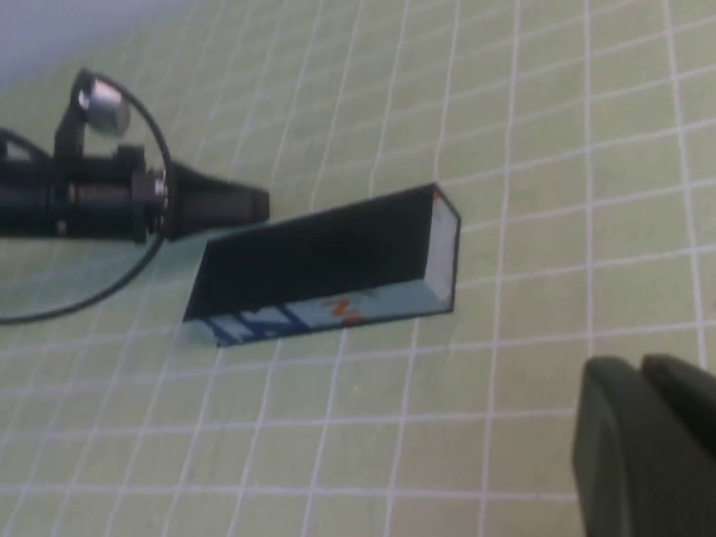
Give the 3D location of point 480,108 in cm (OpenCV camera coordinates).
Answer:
(8.2, -10.7, 51.3)

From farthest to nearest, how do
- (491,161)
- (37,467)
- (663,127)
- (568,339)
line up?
(37,467) → (491,161) → (663,127) → (568,339)

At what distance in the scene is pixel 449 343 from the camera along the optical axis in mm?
415

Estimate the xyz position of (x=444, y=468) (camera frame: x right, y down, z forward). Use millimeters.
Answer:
(42, 98, 374)

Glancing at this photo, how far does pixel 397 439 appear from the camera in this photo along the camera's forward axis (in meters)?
0.40

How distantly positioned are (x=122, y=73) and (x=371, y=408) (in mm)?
609

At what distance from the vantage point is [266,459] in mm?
429

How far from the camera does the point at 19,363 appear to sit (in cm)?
65.4

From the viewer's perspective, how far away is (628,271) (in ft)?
1.26

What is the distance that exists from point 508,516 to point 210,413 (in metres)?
0.21

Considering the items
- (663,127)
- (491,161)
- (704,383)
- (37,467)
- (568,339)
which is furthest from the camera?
(37,467)

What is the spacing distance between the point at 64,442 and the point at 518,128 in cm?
38.5

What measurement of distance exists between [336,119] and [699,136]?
0.914 ft

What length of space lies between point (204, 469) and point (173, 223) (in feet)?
0.53

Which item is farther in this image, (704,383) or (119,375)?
(119,375)

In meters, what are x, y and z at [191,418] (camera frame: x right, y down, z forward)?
(-0.106, 0.096, 0.484)

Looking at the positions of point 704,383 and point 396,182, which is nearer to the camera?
point 704,383

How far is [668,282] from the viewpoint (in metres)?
0.37

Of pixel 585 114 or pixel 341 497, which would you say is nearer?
pixel 341 497

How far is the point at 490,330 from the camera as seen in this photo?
1.331 ft

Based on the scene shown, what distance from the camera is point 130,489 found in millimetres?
479

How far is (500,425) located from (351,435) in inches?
3.32

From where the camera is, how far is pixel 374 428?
40.7 centimetres
